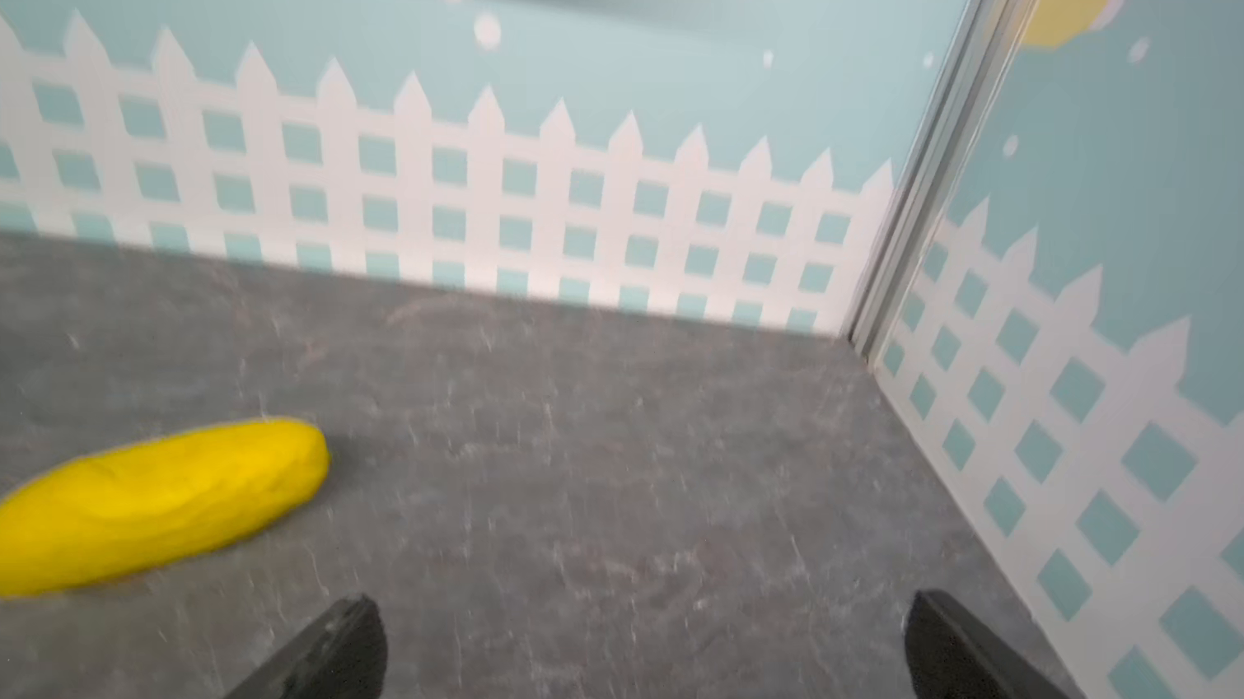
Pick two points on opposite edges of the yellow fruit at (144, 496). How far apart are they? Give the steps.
Actual size ≈ 4.9 cm
Opposite edges: (132, 445), (162, 563)
Apparent size = √((162 - 132)² + (563 - 445)²) = 122 px
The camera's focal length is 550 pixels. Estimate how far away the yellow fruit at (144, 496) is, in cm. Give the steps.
Distance from the camera = focal length × actual size / apparent size = 550 × 4.9 / 122 = 22.1 cm
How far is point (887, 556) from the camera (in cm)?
33.0
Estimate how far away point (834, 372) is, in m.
0.490
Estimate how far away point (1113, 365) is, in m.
0.334
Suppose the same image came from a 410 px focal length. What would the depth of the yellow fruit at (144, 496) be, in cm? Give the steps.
Distance from the camera = focal length × actual size / apparent size = 410 × 4.9 / 122 = 16.5 cm
